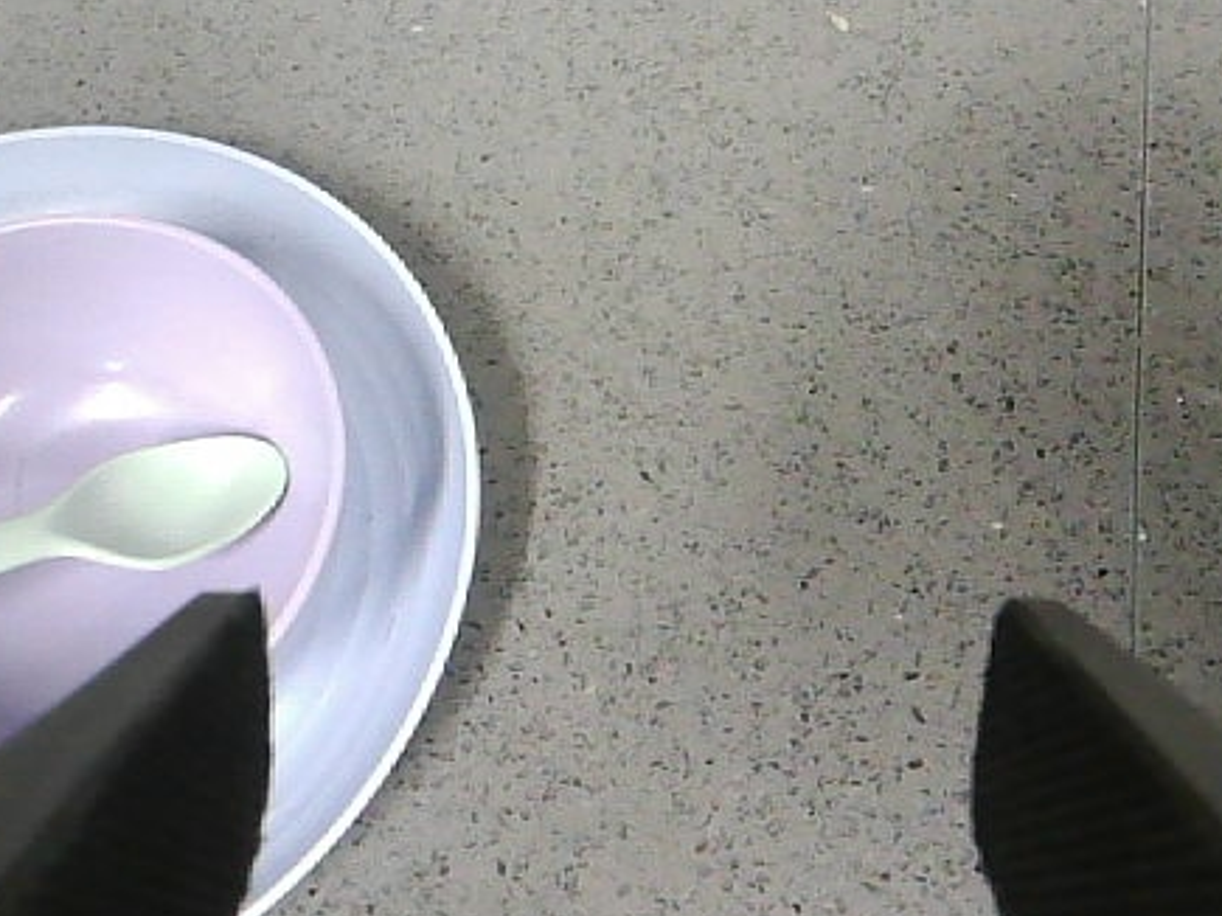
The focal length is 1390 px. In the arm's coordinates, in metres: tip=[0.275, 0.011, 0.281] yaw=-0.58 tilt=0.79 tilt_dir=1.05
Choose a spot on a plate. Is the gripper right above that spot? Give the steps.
Plate: pixel (358, 667)
Going straight down, the gripper lands at: (672, 870)
Offset right in the image ≈ -0.074 m
Offset up in the image ≈ 0.044 m
Image right, in the arm's axes = (cos(yaw), sin(yaw)) = (cos(-0.58), sin(-0.58)) = (0.836, -0.548)
Image up, in the arm's axes = (-sin(yaw), cos(yaw)) = (0.548, 0.836)
Move = offset right * image right + offset up * image up = -0.074 * (0.836, -0.548) + 0.044 * (0.548, 0.836) = (-0.038, 0.077) m
Target = tip + move = (0.275, 0.011) + (-0.038, 0.077) = (0.237, 0.088) m
Distance to move = sqrt((-0.038)^2 + 0.077^2) = 0.086 m
Lined up (within 0.02 m)? 0.086 >= 0.02, so no
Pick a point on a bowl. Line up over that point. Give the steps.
Bowl: pixel (37, 349)
Going straight down, the gripper lands at: (672, 870)
Offset right in the image ≈ -0.157 m
Offset up in the image ≈ 0.119 m
Image right, in the arm's axes = (cos(yaw), sin(yaw)) = (cos(-0.58), sin(-0.58)) = (0.836, -0.548)
Image up, in the arm's axes = (-sin(yaw), cos(yaw)) = (0.548, 0.836)
Move = offset right * image right + offset up * image up = -0.157 * (0.836, -0.548) + 0.119 * (0.548, 0.836) = (-0.066, 0.186) m
Target = tip + move = (0.275, 0.011) + (-0.066, 0.186) = (0.209, 0.197) m
Distance to move = sqrt((-0.066)^2 + 0.186^2) = 0.197 m
Already lined up (within 0.02 m)? 0.197 >= 0.02, so no
